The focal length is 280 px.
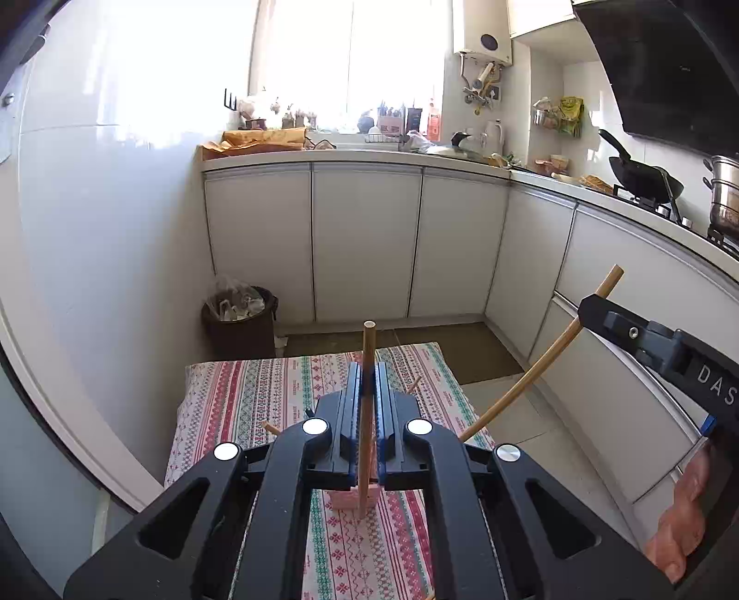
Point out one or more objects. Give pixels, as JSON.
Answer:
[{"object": "pink holder", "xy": [353, 500]}, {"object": "pale wooden stick", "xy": [366, 415]}]

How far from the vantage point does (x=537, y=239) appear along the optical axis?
36.00 inches

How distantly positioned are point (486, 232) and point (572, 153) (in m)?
0.800

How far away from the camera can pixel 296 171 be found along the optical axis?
0.880m

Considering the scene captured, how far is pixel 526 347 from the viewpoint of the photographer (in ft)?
3.329

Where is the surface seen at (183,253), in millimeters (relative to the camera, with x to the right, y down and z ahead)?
(-564, -148, 721)

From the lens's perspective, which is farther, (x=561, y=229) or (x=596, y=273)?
(x=561, y=229)

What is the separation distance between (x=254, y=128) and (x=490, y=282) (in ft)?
4.671

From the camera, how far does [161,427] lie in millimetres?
495

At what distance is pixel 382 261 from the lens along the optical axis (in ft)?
3.620

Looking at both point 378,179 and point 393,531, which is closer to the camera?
point 393,531

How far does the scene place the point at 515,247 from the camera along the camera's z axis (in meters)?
1.050

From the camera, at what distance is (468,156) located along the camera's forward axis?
41.83 inches

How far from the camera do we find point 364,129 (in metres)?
1.316

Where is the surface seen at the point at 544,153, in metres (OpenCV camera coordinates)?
(0.948, -0.805, 1.174)

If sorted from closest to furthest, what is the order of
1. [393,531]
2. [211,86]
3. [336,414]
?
[336,414], [393,531], [211,86]

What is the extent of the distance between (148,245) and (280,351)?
727 mm

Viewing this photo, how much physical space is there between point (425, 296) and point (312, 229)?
554 mm
